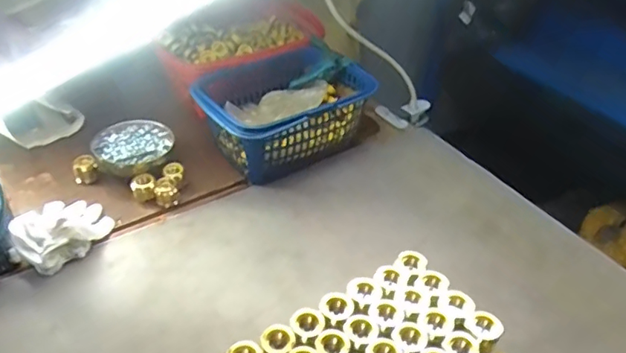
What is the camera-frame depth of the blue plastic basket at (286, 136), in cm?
82.4
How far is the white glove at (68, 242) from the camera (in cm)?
65.8
